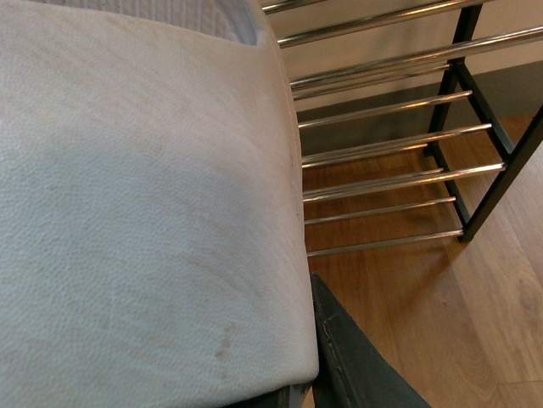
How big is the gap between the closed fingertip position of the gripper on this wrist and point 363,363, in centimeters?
3.8

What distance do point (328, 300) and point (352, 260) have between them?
536 mm

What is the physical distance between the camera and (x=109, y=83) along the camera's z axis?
0.062 metres

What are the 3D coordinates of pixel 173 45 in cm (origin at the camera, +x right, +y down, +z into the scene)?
(-2.0, -3.4, 6.9)

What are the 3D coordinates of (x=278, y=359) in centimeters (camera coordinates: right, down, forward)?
(0.1, 2.7, 6.1)

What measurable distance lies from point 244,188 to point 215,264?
0.016m

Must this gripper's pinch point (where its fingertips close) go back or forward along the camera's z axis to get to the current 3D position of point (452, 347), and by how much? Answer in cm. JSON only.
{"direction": "forward", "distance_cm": 39.8}

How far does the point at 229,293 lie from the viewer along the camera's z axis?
2.41 inches

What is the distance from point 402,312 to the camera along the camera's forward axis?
534 mm

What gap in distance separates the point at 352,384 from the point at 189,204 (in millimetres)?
44

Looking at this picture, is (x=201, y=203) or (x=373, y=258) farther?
(x=373, y=258)

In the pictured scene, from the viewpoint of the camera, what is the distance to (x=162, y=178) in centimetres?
6.1

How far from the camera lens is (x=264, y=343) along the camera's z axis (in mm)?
64

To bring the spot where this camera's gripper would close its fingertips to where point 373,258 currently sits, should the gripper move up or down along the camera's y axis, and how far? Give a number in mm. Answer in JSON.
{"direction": "down", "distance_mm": 65}

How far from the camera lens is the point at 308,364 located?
2.64 inches

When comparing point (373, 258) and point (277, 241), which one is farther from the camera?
point (373, 258)

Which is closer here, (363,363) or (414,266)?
(363,363)

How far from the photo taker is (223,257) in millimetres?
62

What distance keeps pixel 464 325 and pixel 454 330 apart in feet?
0.058

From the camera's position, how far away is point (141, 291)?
0.057 m

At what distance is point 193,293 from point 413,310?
0.550 meters

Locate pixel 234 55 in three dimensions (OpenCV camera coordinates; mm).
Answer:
(-9, -35, 78)

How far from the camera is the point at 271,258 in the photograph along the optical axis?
67mm

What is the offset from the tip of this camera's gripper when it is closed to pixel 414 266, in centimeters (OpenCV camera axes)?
(23.1, 7.5, 46.4)
